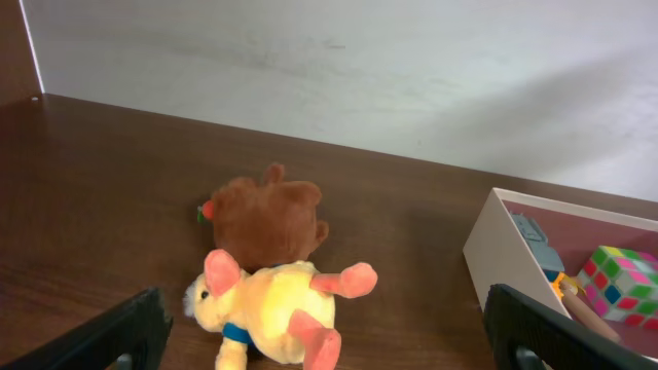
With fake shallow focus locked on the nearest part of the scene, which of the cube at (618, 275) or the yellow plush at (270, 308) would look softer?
the cube
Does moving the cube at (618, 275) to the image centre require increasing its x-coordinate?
no
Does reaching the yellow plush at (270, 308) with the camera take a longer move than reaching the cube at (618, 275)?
no
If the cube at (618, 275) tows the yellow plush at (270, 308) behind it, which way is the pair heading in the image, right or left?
right
